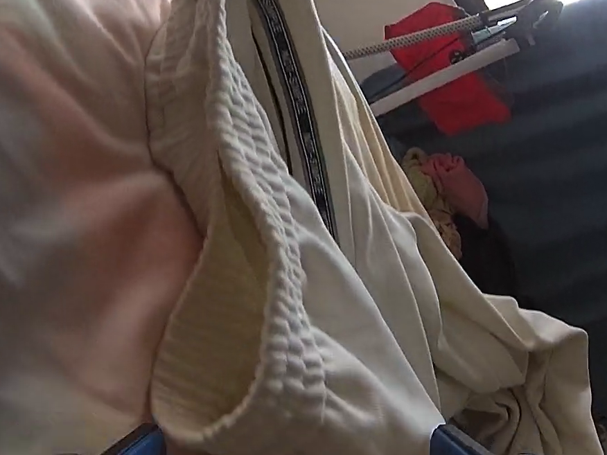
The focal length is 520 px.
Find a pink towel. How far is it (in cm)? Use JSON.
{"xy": [455, 181], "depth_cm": 143.7}
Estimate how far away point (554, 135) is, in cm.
151.4
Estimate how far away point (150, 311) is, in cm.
22.7
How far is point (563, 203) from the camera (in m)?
1.625
